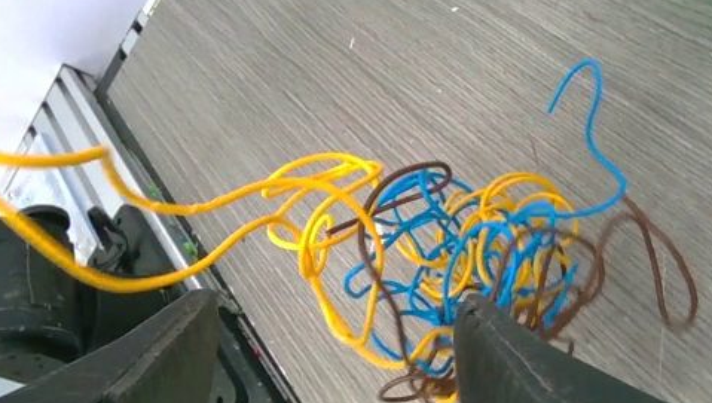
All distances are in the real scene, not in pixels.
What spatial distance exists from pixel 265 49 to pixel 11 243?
204mm

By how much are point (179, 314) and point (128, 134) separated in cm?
44.1

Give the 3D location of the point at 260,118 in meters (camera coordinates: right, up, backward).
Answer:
(-0.063, 0.055, -0.429)

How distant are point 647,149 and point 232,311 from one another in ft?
0.85

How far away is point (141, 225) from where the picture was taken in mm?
476

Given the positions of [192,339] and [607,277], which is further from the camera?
[607,277]

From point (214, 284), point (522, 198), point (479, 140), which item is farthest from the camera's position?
point (214, 284)

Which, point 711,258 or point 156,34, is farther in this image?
point 156,34

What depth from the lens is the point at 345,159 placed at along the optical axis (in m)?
0.36

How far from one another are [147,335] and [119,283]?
29.9cm

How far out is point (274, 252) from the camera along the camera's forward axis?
15.56 inches

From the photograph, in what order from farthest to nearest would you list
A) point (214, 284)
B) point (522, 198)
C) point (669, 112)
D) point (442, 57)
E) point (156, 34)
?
point (156, 34) → point (214, 284) → point (442, 57) → point (522, 198) → point (669, 112)

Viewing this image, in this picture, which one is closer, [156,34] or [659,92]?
[659,92]

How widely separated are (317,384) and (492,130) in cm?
16.6

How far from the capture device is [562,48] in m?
0.31

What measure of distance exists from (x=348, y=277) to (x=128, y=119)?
0.28 metres

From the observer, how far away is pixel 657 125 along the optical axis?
0.891 ft

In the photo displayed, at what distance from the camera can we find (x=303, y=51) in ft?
1.37

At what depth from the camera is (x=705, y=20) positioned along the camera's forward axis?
0.882 feet

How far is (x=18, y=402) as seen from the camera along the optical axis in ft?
0.27

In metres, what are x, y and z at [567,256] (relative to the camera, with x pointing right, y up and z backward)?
(0.092, -0.024, -0.281)

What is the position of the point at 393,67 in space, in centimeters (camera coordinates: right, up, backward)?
(2.1, 7.5, -36.7)

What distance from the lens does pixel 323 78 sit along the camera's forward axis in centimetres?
40.1
